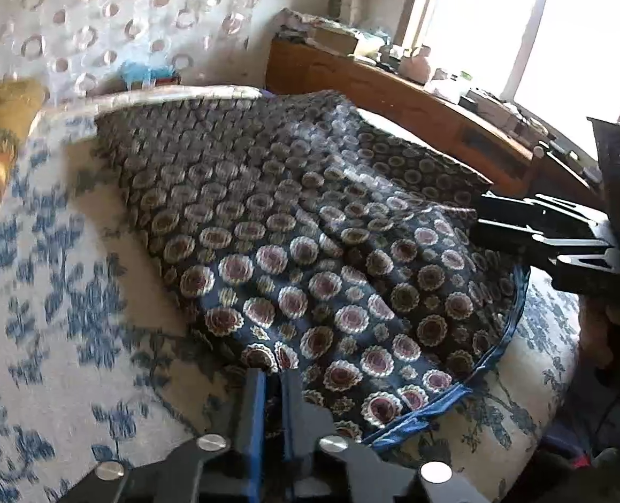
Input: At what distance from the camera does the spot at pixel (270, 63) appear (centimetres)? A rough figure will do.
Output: About 197 cm from the camera.
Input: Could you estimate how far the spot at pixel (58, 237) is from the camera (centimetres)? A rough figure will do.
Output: Its depth is about 15 cm.
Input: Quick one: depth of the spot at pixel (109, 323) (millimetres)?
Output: That's 124 mm.
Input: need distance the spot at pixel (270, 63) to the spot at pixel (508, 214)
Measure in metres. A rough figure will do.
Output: Best guess: 2.19 m.
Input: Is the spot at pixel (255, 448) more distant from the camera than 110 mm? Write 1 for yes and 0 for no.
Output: 0
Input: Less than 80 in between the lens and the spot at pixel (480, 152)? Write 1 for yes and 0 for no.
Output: 1
